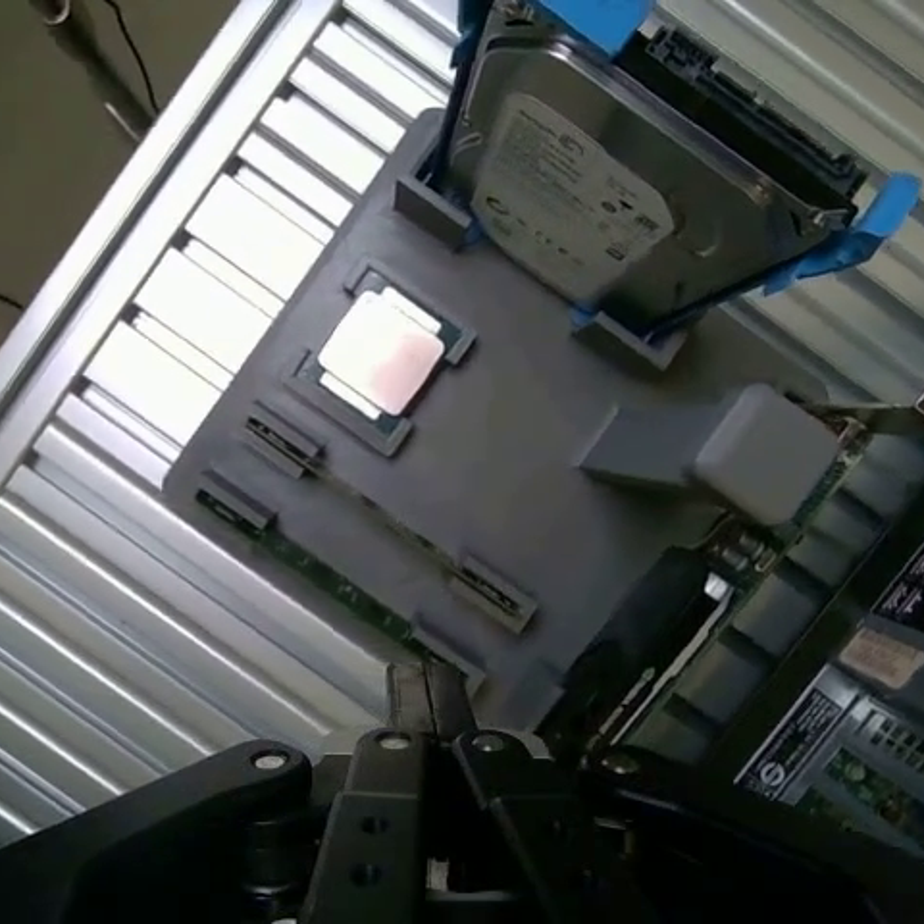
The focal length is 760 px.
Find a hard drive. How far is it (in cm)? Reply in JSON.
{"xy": [636, 178], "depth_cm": 20.4}
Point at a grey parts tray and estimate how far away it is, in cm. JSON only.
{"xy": [472, 470], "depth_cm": 32.8}
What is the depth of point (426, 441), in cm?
32.8
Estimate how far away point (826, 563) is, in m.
0.333
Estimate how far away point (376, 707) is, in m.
0.344
